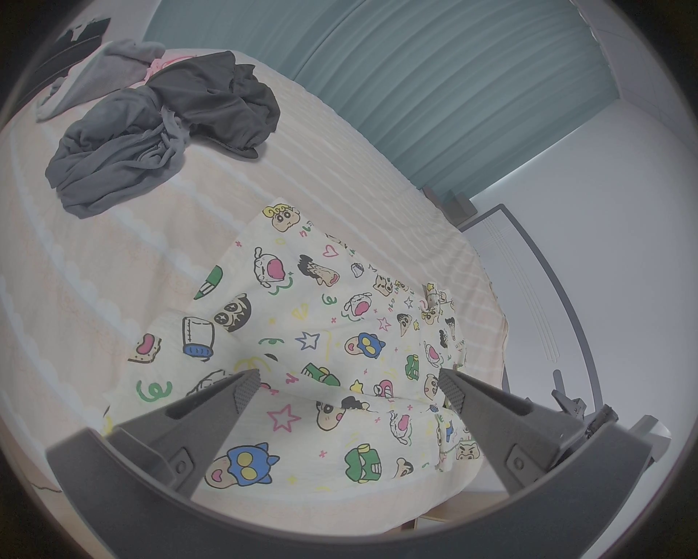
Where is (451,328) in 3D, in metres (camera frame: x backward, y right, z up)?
(-0.440, 0.266, -0.126)

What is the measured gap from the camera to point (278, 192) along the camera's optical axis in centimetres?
26.9

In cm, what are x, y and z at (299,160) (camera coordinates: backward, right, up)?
(-35.5, -10.4, 25.4)

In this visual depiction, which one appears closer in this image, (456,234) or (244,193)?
(244,193)

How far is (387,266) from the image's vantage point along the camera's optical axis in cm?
38.2

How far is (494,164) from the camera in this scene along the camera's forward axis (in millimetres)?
1183

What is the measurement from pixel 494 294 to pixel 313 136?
98.6 cm

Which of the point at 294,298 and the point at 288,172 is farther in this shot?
the point at 288,172

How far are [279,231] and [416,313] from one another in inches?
11.64

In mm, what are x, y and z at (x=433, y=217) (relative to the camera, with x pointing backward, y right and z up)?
(-938, 459, 334)

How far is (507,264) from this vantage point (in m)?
0.971

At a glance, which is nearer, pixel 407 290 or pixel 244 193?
pixel 244 193

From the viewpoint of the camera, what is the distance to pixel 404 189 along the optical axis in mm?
859

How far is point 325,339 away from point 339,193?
0.323 m

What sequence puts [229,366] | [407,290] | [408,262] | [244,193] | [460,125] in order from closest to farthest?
[229,366] → [244,193] → [407,290] → [408,262] → [460,125]

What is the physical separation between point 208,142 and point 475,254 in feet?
3.651

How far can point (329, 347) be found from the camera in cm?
20.5

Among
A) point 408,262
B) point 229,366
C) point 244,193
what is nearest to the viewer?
point 229,366

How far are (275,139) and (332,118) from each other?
1.996ft

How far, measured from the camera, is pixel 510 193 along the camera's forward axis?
1.129 m

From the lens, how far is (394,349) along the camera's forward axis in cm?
27.9

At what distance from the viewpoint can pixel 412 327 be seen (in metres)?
0.339

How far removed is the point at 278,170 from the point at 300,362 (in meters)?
0.310
